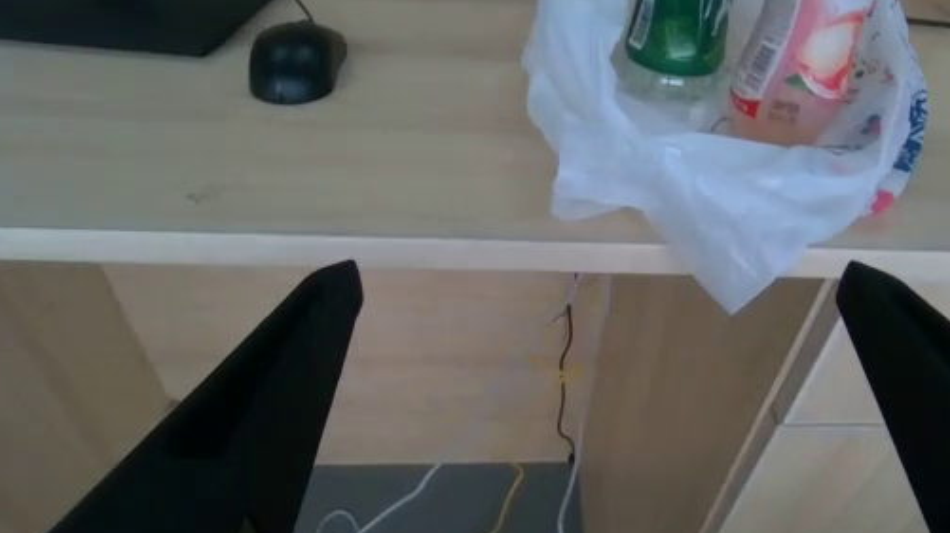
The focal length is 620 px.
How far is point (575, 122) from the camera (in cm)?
27.3
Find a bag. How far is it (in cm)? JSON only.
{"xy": [742, 200], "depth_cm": 25.9}
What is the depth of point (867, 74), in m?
0.373
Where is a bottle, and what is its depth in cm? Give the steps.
Pixel: (797, 57)
Endpoints: (758, 25), (855, 57)
Apparent span = √((855 - 758)² + (57 - 25)²) = 102 px
Physical span ≈ 5.6 cm
Depth = focal length × physical span / apparent span = 620 × 5.6 / 102 = 34.0 cm
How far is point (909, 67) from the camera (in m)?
0.377
